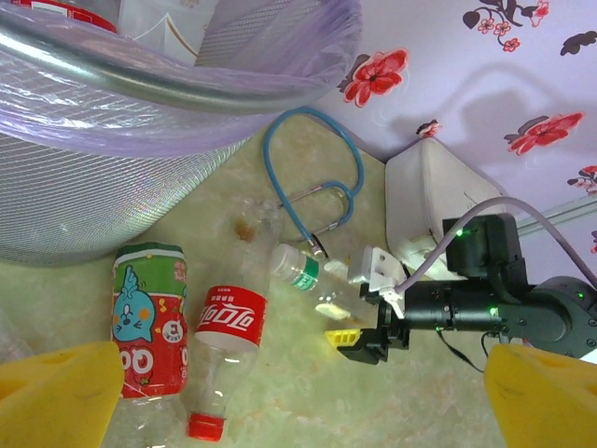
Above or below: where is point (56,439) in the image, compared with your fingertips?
below
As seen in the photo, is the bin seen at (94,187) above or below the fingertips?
above
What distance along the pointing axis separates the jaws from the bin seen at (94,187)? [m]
~0.106 metres
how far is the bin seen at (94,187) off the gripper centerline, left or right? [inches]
left by 4.3 inches
